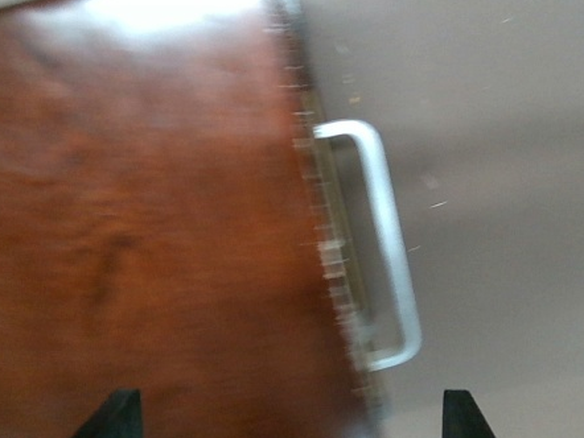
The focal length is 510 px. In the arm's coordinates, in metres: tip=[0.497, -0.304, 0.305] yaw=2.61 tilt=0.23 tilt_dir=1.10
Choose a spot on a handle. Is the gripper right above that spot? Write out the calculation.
Handle: pixel (364, 133)
Where the gripper would land: (301, 268)
Gap right in the picture ~ 0.038 m
Gap up in the picture ~ 0.056 m
Picture right, in the arm's axes = (cos(yaw), sin(yaw)) = (cos(2.61), sin(2.61)) = (-0.862, 0.507)
Picture up, in the arm's axes = (-sin(yaw), cos(yaw)) = (-0.507, -0.862)
Move = gap right * picture right + gap up * picture up = 0.038 * (-0.862, 0.507) + 0.056 * (-0.507, -0.862) = (-0.061, -0.029) m
Target = tip + move = (0.497, -0.304) + (-0.061, -0.029) = (0.436, -0.333) m
Length of the move = sqrt((-0.061)**2 + (-0.029)**2) = 0.068 m
Lined up (within 0.02 m)? 0.068 >= 0.02, so no
